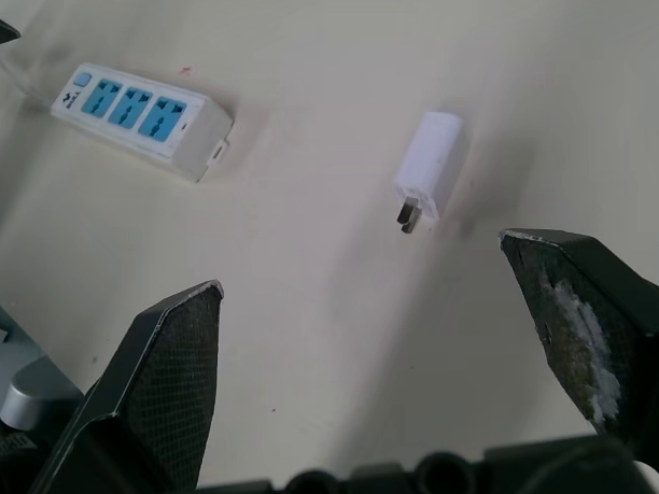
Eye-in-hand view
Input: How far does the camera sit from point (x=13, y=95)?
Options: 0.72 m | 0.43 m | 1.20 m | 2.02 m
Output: 0.43 m
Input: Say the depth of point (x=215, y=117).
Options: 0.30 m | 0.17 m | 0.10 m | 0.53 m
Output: 0.30 m
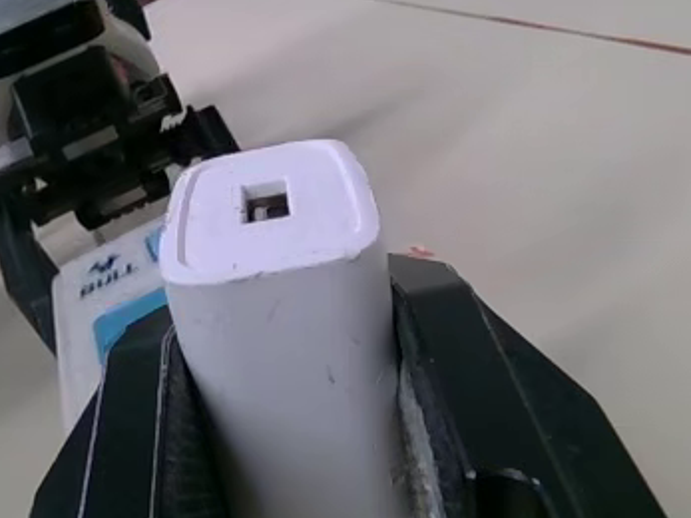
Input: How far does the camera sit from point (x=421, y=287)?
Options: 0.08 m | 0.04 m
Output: 0.08 m
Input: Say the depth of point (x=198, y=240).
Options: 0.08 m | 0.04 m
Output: 0.08 m
